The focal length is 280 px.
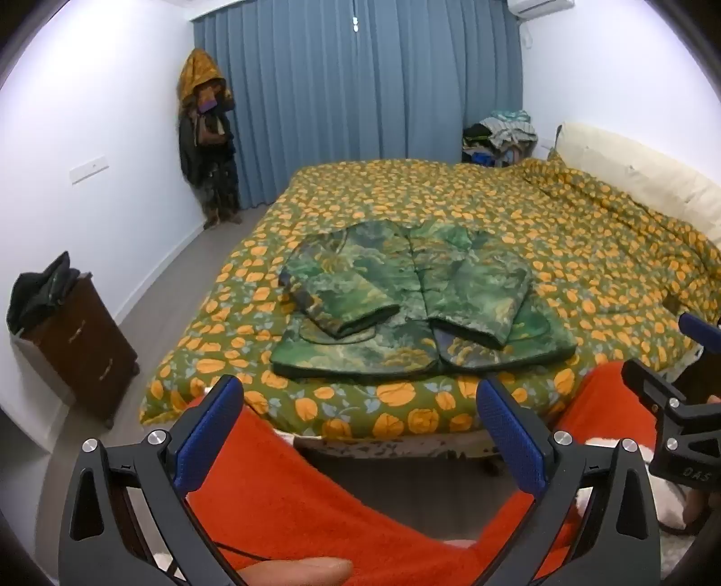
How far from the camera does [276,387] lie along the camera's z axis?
15.98 inches

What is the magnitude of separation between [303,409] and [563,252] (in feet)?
3.010

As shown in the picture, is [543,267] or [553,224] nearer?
[543,267]

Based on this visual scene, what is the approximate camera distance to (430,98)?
78.95 inches

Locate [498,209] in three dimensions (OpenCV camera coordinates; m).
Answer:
(0.610, -0.384, 1.061)

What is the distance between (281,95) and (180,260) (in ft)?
5.684

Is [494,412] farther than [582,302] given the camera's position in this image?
No

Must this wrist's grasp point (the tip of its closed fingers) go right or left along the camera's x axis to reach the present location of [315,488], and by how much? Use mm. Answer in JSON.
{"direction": "left", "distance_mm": 48}

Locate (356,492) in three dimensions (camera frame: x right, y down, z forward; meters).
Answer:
(-0.004, 0.563, 0.660)

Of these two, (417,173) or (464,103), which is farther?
(464,103)

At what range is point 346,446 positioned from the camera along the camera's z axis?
0.403 meters

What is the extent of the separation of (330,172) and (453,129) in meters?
1.454

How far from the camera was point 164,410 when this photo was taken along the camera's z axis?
1.307 feet

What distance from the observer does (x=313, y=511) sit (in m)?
0.216

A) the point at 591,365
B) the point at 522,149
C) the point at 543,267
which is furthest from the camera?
the point at 522,149

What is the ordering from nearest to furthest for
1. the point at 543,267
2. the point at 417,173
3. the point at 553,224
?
the point at 543,267 → the point at 553,224 → the point at 417,173

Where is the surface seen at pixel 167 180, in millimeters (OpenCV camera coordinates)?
(-1595, -985, 1779)

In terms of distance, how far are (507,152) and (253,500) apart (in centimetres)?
291.3

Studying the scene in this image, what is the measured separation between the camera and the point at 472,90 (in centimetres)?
196.9

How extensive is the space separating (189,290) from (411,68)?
2.568 metres

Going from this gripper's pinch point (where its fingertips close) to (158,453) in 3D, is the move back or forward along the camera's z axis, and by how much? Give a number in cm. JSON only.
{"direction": "back", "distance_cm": 7.3}

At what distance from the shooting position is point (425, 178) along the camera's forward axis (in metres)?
1.414

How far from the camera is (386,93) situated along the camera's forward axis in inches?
79.42

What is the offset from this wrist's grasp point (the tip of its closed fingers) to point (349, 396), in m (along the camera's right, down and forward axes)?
(-0.012, 0.109, 0.256)

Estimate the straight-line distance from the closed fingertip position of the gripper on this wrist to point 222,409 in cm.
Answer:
6.5

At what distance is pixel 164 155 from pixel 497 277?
8.132 ft

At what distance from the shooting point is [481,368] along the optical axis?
0.389m
